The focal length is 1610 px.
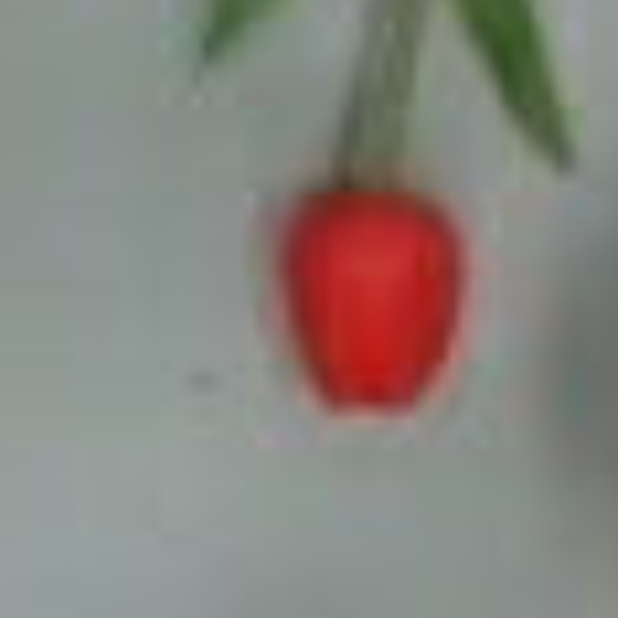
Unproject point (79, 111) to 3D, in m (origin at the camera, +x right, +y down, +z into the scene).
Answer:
(-0.045, -0.039, 0.319)

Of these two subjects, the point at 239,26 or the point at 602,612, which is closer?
the point at 239,26

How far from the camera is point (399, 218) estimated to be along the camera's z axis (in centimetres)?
30.3

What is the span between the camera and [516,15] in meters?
0.308

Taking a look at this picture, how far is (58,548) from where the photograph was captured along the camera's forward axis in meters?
0.353

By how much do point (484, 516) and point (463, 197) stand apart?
0.073m

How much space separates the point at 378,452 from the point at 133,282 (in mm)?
65

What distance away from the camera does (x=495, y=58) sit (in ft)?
1.026

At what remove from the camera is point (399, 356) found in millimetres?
307

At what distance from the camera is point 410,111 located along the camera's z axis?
1.052 feet

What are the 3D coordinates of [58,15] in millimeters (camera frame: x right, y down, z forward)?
(-48, -56, 312)

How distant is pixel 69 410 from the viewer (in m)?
0.341

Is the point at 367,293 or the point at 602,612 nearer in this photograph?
the point at 367,293

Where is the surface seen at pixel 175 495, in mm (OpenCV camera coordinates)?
(-29, 41, 349)

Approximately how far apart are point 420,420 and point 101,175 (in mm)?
86

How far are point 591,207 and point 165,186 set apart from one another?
0.086 meters

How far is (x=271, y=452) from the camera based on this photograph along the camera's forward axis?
0.346 m

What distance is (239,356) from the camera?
338 mm

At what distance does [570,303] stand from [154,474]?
96 mm

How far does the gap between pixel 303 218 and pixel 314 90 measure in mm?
27
